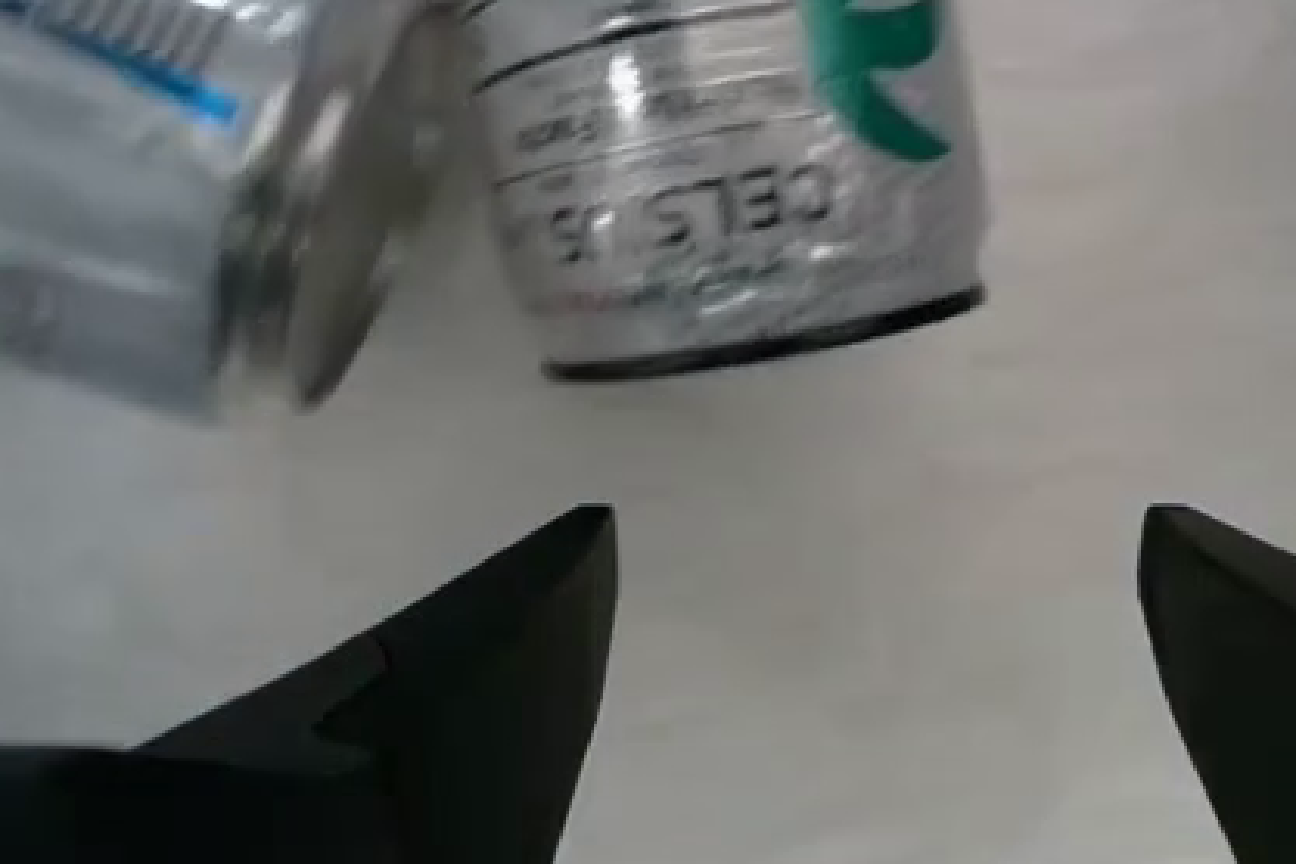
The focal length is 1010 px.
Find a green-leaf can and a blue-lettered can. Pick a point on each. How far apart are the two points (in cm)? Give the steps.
Green-leaf can: at (713, 85), depth ≈ 9.0 cm
Blue-lettered can: at (60, 113), depth ≈ 8.5 cm
Offset across the image ≈ 5.6 cm
Depth offset = 9.0 - 8.5 = 0.5 cm
Distance = √(offset across the image² + depth offset²) = √(5.6² + 0.5²) = 5.6 cm
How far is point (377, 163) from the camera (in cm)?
10.8
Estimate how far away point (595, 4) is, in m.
0.09
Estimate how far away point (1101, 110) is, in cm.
15.9
